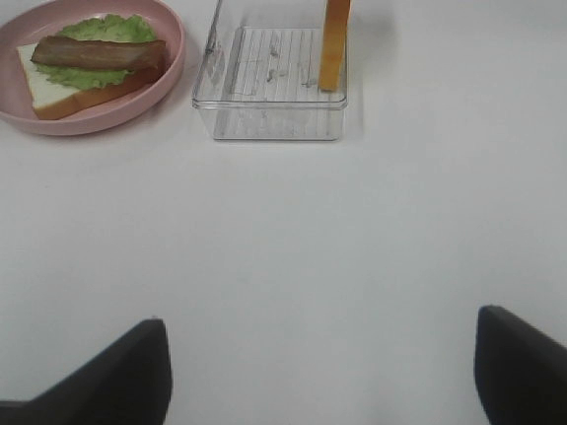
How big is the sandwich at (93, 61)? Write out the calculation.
Actual size ≈ 12.6 cm
Endpoints: (27, 85), (155, 39)
Size in the image = √((155 − 27)² + (85 − 39)²) = 136 px
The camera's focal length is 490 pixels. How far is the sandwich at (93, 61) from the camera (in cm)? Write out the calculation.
Depth = focal length × actual size ÷ size in the image = 490 × 12.6 ÷ 136 = 45.4 cm
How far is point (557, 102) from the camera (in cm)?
46.5
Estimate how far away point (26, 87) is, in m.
0.49
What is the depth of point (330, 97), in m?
0.48
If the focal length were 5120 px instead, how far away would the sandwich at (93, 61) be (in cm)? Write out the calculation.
Depth = focal length × actual size ÷ size in the image = 5120 × 12.6 ÷ 136 = 474.4 cm
